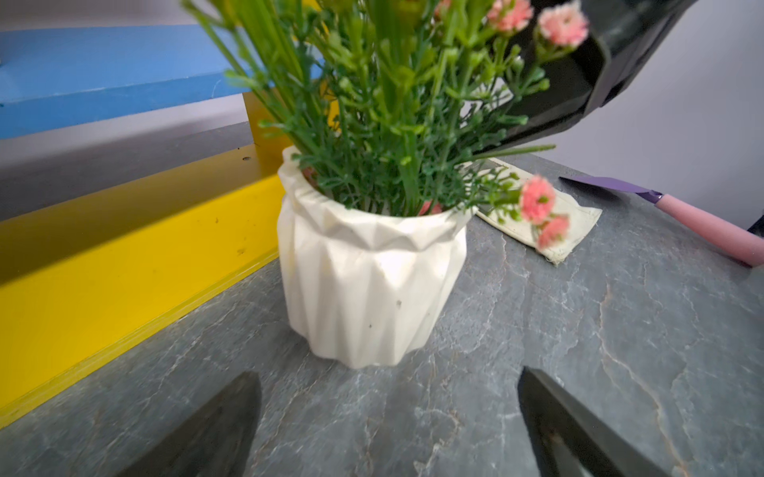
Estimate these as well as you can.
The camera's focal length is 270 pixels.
To be in line with the blue board at pixel (75, 75), the fingertips should slide 151mm to the left.
In gripper coordinates, the offset from the fingertips to the white pot at pixel (370, 269) is 6mm to the left, 31mm up and 24mm forward.
Seen from the camera, the blue board at pixel (75, 75) lies at a depth of 131mm.
